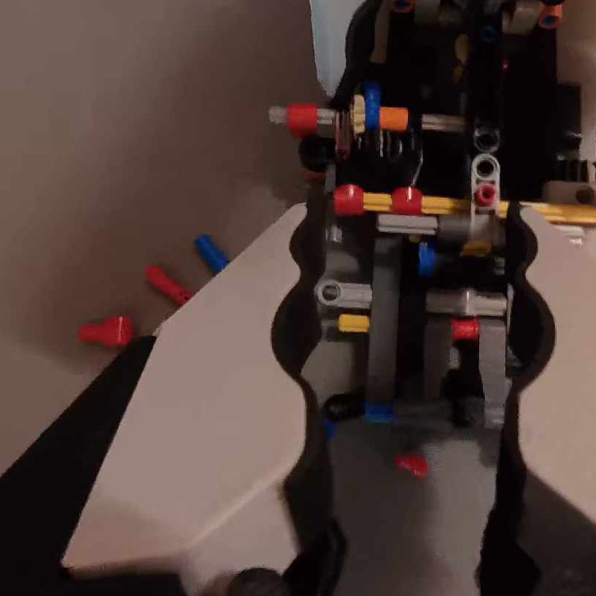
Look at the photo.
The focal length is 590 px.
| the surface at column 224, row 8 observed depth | 20.7 cm |
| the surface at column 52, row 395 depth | 19.4 cm |
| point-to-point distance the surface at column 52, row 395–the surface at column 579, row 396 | 16.0 cm |
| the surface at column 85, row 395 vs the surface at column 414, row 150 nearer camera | the surface at column 85, row 395 |
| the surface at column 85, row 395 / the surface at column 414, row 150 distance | 10.8 cm |
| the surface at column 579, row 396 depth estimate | 7.6 cm |
